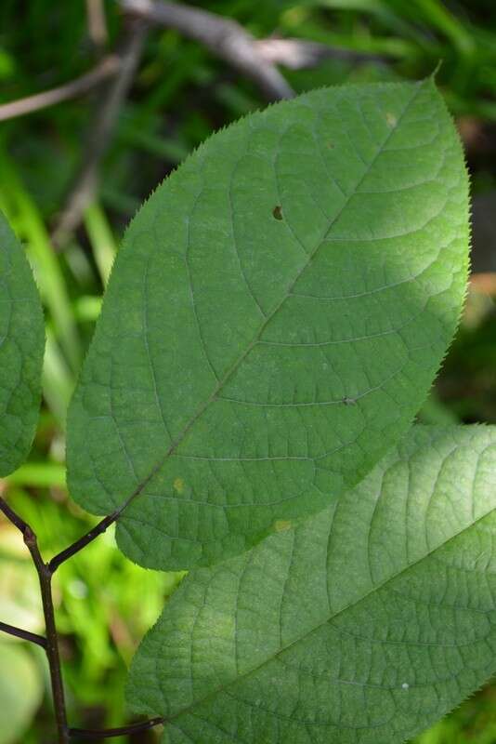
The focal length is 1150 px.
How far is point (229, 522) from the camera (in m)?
0.212
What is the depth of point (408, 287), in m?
0.218
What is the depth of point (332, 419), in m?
0.215
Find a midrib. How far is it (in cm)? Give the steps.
Location: (267, 319)
Opposite edges: (119, 512), (424, 81)
Size in the image = sqrt((424 - 119)^2 + (512 - 81)^2) = 528 px
True size ≈ 10.0 cm
Distance from the camera = focal length * true size / size in the image = 1150 * 10.0 / 528 = 21.8 cm
